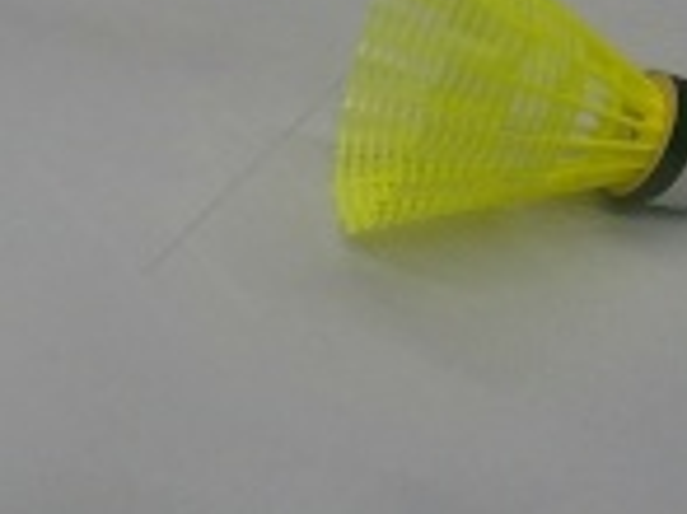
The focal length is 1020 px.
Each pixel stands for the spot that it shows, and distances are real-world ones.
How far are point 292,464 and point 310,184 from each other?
0.083 m

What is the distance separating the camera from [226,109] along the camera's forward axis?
0.852ft

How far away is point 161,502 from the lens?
16.2cm

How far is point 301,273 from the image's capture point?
0.211 meters

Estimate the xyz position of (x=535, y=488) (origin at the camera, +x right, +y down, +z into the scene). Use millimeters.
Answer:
(30, 38, 171)

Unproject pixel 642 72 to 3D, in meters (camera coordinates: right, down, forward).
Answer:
(0.058, -0.036, 0.220)

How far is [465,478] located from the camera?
0.563ft

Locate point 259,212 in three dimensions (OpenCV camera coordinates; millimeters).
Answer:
(-19, -10, 226)

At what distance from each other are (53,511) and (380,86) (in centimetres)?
12.1

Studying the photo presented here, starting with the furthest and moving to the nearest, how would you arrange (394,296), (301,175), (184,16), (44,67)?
(184,16) > (44,67) > (301,175) > (394,296)

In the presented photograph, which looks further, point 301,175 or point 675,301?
point 301,175

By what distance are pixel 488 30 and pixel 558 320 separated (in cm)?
5.6

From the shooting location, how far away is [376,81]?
235 millimetres

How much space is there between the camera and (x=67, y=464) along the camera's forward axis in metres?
0.166

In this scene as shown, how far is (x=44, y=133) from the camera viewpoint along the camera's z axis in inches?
9.71

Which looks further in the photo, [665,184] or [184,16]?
[184,16]

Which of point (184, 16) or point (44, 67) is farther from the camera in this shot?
point (184, 16)

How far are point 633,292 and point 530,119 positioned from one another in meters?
0.040

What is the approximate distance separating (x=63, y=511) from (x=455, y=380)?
0.075m

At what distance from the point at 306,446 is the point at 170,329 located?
0.038 meters

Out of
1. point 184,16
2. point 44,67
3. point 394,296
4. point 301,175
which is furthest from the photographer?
point 184,16

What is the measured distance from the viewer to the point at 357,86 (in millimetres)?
241

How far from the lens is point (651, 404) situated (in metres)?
0.189
